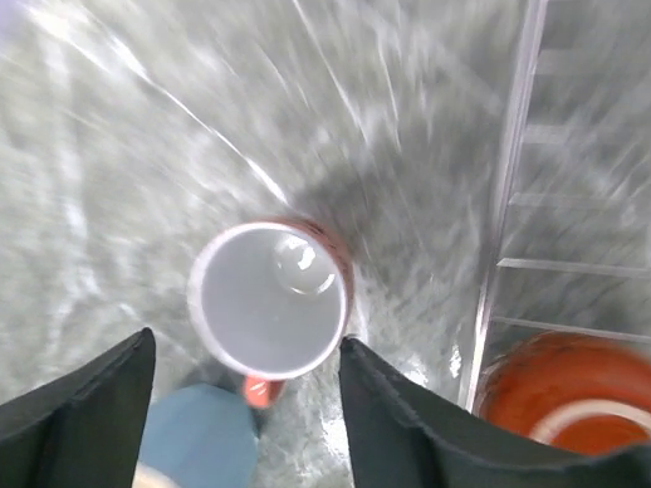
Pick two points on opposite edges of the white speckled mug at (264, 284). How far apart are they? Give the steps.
Physical size ≈ 6.8 cm
Opposite edges: (221, 232), (325, 357)
Size in the image = √((325 − 221)² + (357 − 232)²) = 163 px
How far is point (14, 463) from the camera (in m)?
0.07
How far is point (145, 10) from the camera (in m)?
0.28
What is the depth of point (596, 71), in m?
0.23
